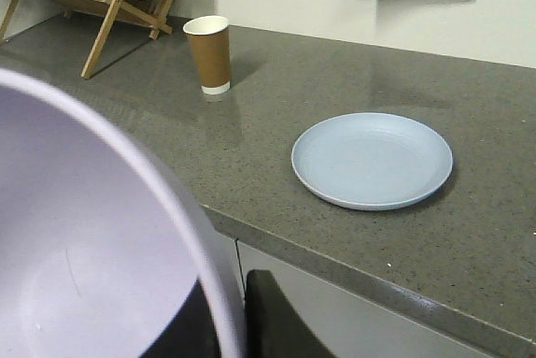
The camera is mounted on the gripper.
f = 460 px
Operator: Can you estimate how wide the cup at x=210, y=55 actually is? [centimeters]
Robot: 7.3 centimeters, roughly.
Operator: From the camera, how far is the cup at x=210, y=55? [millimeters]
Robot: I'd estimate 879 millimeters.
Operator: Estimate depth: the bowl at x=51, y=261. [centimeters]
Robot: Roughly 15.8 centimeters from the viewpoint.
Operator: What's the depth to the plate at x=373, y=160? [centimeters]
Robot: 69.9 centimeters, roughly.
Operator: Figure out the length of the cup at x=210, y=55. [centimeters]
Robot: Probably 15.2 centimeters.
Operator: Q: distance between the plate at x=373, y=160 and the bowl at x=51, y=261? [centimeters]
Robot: Approximately 60.8 centimeters.
